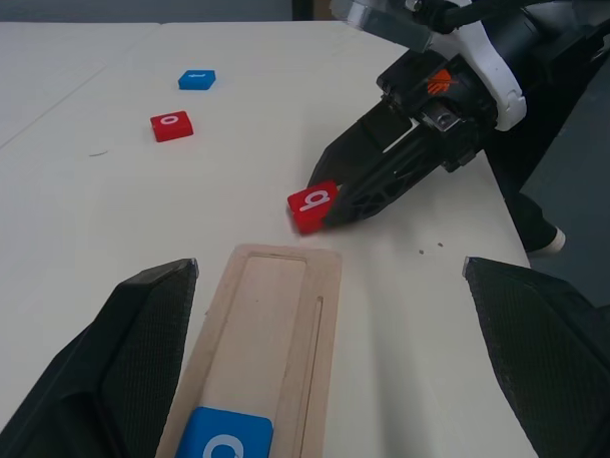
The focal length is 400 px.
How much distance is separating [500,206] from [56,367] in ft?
0.900

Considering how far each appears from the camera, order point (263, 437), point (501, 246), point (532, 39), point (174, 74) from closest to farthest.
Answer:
point (263, 437) → point (532, 39) → point (501, 246) → point (174, 74)

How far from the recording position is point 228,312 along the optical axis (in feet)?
0.644

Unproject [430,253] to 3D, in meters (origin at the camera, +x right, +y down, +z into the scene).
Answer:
(0.075, 0.014, 0.236)

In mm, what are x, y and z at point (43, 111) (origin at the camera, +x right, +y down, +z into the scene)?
(-253, -114, 376)

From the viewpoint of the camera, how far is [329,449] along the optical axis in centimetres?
15.4

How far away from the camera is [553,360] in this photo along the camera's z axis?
0.229 feet

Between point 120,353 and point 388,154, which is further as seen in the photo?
point 388,154

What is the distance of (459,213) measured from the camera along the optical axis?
26.4cm

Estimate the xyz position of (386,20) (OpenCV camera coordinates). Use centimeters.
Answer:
(3.4, -8.8, 16.8)

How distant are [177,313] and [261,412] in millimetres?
89

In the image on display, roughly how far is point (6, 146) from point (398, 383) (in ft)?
1.183

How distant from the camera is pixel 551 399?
70mm

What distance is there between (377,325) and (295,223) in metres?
0.084

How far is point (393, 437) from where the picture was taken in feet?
0.518

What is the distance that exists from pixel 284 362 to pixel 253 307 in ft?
0.116

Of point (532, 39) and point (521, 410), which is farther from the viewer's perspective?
point (532, 39)

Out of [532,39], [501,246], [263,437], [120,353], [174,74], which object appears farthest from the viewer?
[174,74]

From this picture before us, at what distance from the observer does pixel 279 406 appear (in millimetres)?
159

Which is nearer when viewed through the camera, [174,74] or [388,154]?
[388,154]

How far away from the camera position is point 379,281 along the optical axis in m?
0.220

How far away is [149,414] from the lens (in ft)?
0.232

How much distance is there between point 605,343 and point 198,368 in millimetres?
151
